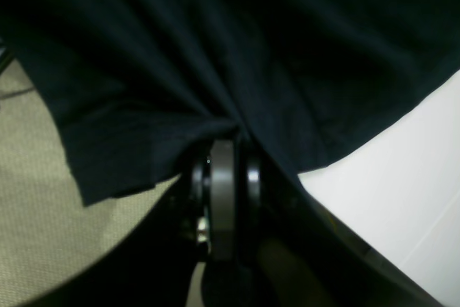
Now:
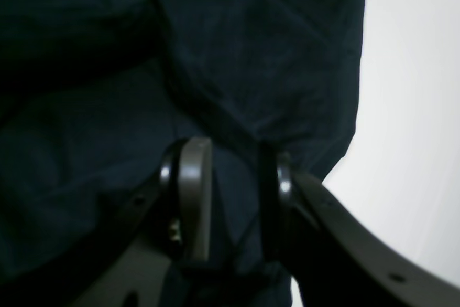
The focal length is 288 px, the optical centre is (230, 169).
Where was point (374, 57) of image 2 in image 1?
out of view
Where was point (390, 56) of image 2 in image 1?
out of view
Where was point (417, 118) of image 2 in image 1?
out of view
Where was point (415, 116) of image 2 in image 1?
out of view
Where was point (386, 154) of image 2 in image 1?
out of view
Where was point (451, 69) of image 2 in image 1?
out of view
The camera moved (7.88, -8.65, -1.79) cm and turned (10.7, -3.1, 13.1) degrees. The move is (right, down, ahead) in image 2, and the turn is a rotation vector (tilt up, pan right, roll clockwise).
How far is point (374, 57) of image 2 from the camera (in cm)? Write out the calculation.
Same point in image 1: out of view, so can't triangulate
Estimated depth: about 28.1 cm
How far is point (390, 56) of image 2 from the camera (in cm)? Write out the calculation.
Same point in image 1: out of view, so can't triangulate
Estimated depth: about 29.1 cm
